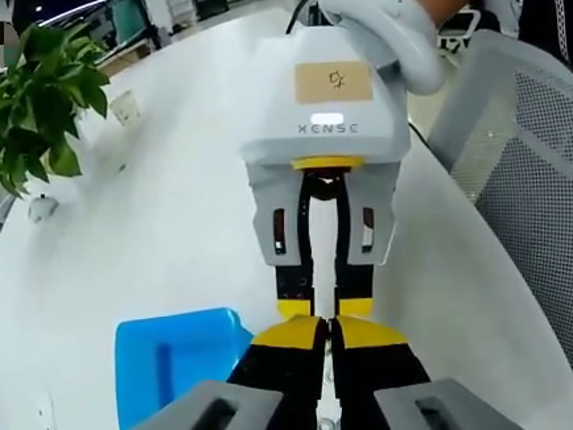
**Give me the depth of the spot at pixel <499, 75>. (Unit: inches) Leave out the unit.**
7.8

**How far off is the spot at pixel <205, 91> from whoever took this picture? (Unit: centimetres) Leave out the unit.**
57.9

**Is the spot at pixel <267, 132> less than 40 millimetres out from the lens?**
nope

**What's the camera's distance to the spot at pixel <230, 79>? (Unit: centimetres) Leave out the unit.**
58.6

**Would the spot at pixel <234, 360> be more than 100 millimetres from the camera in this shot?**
yep

